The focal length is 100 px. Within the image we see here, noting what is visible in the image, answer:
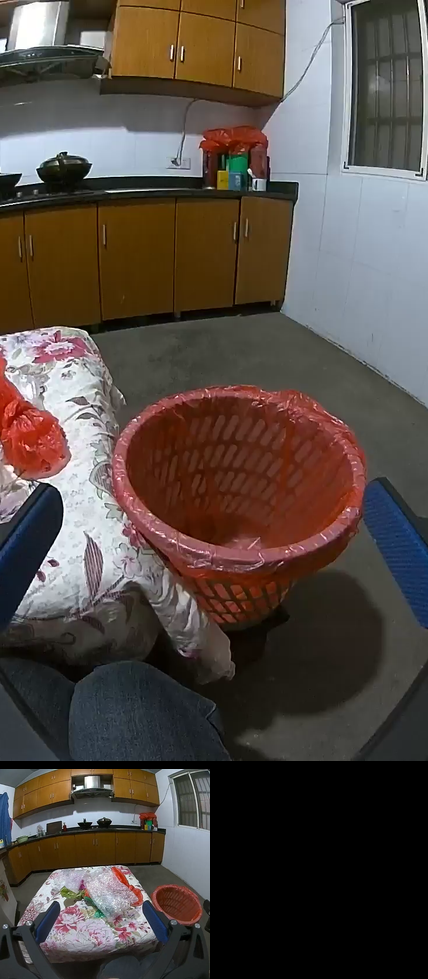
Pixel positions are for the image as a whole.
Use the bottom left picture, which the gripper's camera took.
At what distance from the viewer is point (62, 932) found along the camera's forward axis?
25.3cm

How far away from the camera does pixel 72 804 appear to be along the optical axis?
183.2 centimetres

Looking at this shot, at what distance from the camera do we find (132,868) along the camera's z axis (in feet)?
6.364

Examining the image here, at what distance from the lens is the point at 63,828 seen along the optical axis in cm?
200.5

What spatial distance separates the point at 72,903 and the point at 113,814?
228.8 centimetres

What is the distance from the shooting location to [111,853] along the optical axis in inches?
74.41

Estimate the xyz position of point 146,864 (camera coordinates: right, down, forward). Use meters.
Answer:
(0.953, -0.205, 2.131)

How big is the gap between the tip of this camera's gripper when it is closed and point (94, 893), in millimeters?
225

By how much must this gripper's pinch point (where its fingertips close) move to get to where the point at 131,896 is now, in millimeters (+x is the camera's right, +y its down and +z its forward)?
(90, 38, 178)

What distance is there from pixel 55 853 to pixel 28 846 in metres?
0.688

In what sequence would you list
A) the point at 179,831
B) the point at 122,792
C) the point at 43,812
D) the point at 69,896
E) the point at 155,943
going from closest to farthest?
the point at 155,943 < the point at 69,896 < the point at 179,831 < the point at 122,792 < the point at 43,812

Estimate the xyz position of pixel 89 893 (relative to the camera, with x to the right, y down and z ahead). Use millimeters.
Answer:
(-57, 73, 357)

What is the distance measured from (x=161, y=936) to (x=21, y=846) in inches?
89.02

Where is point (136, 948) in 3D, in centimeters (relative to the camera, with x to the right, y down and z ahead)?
(10.0, 23.4, 23.7)

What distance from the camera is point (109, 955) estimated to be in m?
0.226

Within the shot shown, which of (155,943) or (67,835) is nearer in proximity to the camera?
(155,943)

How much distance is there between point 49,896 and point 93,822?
6.930 feet

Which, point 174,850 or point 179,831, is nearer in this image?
point 179,831

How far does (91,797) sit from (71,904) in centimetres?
238.9

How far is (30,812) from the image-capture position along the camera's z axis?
1.496 metres

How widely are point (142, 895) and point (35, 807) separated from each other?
8.186ft

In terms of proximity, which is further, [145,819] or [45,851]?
[145,819]

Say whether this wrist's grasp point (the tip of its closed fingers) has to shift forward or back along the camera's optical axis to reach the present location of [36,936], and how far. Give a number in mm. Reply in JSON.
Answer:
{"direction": "back", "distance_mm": 79}

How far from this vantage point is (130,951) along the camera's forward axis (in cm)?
23.8

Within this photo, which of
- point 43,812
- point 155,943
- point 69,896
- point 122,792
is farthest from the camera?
point 43,812

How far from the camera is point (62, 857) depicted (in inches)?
70.78

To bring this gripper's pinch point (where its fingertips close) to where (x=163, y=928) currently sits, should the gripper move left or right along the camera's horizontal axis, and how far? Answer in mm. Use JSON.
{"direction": "right", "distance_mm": 55}
